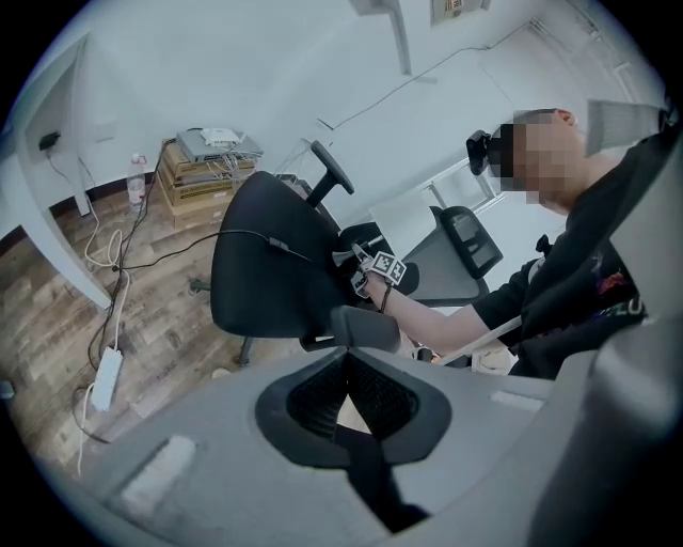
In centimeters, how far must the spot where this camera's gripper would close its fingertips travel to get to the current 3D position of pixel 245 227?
36.9

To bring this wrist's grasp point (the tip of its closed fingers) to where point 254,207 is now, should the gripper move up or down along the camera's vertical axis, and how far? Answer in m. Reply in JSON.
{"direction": "up", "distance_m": 0.214}

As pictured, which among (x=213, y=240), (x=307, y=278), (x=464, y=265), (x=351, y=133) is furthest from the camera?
(x=351, y=133)

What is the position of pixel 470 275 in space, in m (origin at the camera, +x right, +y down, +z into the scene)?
(0.549, 0.030, 0.595)

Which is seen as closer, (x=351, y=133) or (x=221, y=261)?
(x=221, y=261)

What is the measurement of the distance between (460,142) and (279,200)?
137.5 cm

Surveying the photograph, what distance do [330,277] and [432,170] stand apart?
1213mm

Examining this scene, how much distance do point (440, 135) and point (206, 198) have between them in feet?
5.205

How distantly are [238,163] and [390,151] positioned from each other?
1.089 metres

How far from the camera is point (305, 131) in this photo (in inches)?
37.50

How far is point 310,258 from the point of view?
1.657ft

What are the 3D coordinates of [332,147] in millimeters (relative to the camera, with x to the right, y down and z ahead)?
(-94, -1044, 1211)

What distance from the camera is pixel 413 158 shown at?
3.520 feet

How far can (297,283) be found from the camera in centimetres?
42.4

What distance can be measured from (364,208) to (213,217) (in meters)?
1.195

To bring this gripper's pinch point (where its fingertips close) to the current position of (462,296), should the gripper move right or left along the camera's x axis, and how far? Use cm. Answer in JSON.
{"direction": "right", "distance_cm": 49.8}

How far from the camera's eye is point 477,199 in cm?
97.4

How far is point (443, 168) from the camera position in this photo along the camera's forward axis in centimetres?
102.5

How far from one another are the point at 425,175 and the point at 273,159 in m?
1.190

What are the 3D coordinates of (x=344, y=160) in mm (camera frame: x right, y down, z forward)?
(8, -935, 1254)

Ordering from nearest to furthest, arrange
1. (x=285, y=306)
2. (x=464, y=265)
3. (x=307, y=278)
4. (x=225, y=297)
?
(x=225, y=297) < (x=285, y=306) < (x=307, y=278) < (x=464, y=265)

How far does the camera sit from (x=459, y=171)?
952 millimetres

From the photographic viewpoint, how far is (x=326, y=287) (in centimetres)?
52.0

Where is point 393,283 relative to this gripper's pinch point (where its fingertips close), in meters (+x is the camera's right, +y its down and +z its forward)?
(0.141, -0.008, 0.357)

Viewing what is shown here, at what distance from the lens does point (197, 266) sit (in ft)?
2.017

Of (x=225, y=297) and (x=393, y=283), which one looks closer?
(x=225, y=297)
